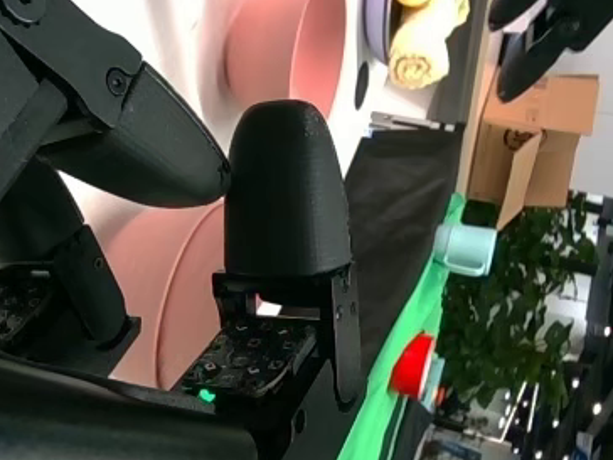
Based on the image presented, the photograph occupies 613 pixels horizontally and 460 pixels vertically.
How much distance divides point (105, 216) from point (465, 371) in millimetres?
3747

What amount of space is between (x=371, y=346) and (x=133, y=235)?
0.622m

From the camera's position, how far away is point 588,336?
206.53 inches

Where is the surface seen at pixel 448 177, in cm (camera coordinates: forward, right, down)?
(112.0, 23.4, -8.5)

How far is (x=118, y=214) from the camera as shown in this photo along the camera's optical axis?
354mm

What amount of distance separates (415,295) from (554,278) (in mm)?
3151

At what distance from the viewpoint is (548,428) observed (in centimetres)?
527.8

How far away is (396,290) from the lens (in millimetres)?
977

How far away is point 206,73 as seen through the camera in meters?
0.433

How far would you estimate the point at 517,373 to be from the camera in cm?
379.6

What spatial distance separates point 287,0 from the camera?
0.412 meters

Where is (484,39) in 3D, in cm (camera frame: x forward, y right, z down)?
(173.4, 44.6, -47.8)

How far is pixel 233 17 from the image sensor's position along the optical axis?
1.493 feet

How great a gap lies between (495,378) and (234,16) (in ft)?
12.045

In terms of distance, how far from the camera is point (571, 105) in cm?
201.0

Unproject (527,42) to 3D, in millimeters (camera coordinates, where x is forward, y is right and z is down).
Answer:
(327, 105, -88)

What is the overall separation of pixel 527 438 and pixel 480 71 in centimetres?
420.8
